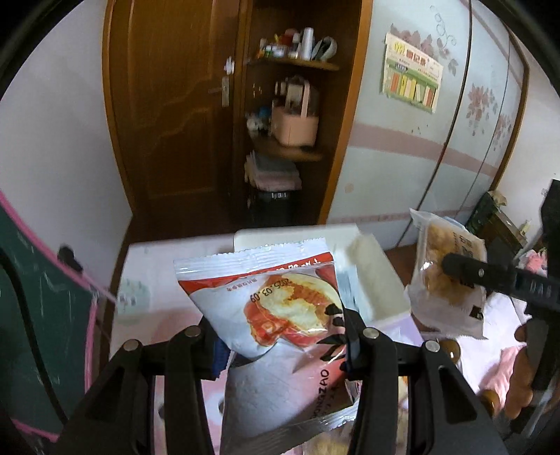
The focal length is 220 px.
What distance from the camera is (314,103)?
2.730 ft

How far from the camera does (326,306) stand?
90 millimetres

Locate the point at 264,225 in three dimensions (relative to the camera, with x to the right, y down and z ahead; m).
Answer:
(-0.088, -0.073, 1.362)

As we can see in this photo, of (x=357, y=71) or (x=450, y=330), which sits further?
(x=357, y=71)

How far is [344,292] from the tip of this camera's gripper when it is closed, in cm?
33.3

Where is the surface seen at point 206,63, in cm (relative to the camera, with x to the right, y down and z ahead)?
(-42.0, -101.2, 89.9)

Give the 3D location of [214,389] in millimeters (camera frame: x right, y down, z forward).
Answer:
(-110, 260, 291)

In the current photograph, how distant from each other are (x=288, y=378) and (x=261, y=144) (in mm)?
1020

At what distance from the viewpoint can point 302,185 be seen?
1.211 meters

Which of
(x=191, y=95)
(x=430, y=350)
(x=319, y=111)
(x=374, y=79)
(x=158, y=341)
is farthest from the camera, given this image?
(x=191, y=95)

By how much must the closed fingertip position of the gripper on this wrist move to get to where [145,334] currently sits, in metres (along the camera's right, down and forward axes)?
(-0.265, 0.159, 0.208)

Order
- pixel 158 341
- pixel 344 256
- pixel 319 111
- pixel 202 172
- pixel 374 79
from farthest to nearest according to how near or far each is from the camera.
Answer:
pixel 202 172 > pixel 319 111 > pixel 374 79 > pixel 344 256 > pixel 158 341

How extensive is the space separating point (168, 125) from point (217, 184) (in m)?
0.580

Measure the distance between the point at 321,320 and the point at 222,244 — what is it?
1.555 feet

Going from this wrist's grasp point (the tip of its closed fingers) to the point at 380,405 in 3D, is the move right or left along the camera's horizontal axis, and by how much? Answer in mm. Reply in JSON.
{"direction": "right", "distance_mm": 28}

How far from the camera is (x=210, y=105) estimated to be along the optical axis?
1.097m

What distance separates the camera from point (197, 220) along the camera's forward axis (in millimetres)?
1554

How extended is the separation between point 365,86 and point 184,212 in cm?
150.5

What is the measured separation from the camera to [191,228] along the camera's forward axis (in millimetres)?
1491

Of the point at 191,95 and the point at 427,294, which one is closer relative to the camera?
the point at 427,294

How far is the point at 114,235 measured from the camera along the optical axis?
1125 mm

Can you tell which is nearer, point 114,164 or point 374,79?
point 374,79

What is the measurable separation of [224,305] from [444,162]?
1.533 metres

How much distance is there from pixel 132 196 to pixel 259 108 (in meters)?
1.127

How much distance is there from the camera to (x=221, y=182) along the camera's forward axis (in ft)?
4.968

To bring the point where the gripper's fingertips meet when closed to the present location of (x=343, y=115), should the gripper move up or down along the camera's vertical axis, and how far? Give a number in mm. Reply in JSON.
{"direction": "up", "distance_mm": 508}

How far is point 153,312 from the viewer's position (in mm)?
377
